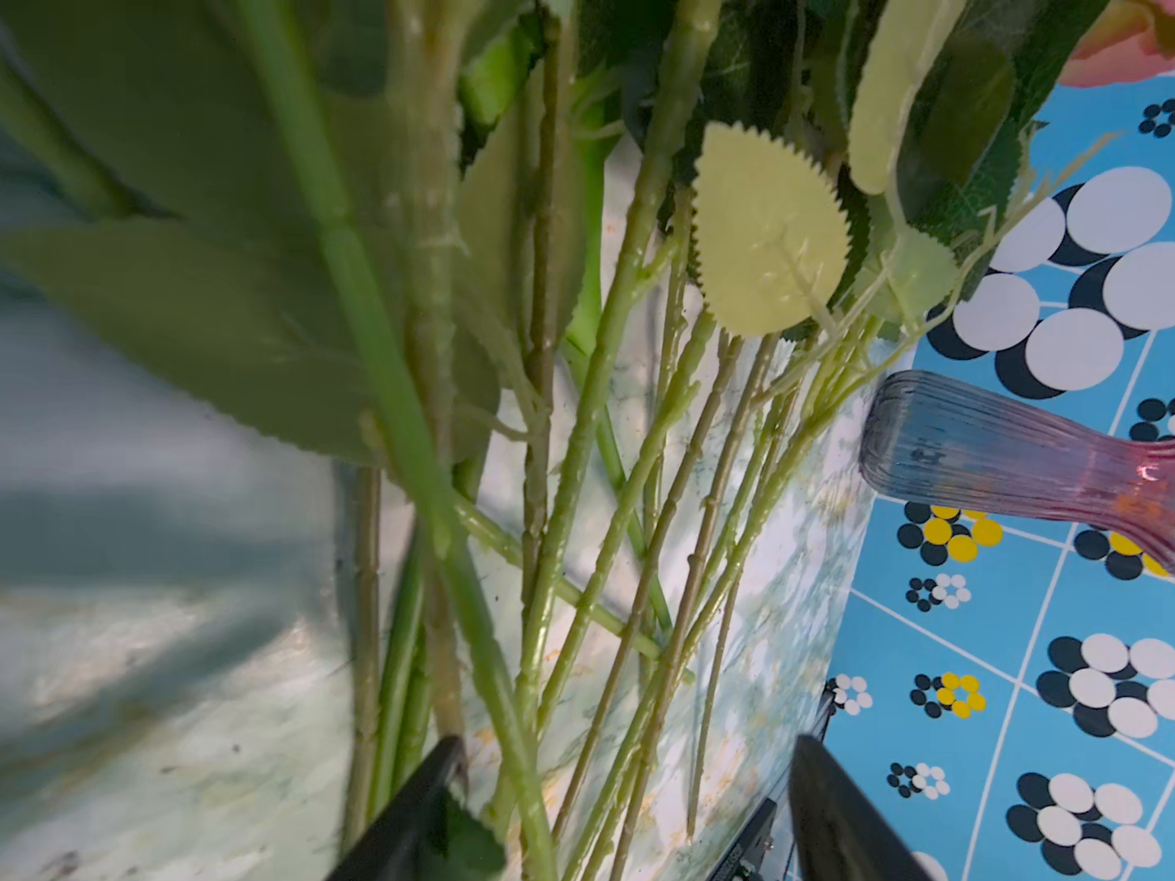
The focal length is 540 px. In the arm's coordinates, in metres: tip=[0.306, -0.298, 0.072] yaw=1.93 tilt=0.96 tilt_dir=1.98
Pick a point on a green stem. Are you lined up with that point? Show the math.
Green stem: at (384, 359)
Where the gripper would land, going straight down: (510, 692)
Gap right in the picture ~ -0.012 m
Gap up in the picture ~ 0.067 m
Picture right, in the arm's axes = (cos(yaw), sin(yaw)) = (cos(1.93), sin(1.93)) = (-0.352, 0.936)
Picture up, in the arm's axes = (-sin(yaw), cos(yaw)) = (-0.936, -0.352)
Move = gap right * picture right + gap up * picture up = -0.012 * (-0.352, 0.936) + 0.067 * (-0.936, -0.352) = (-0.058, -0.035) m
Goal = tip + move = (0.306, -0.298) + (-0.058, -0.035) = (0.248, -0.333) m
Length of the move = sqrt((-0.058)**2 + (-0.035)**2) = 0.068 m
Lined up (within 0.02 m)? 0.068 >= 0.02, so no
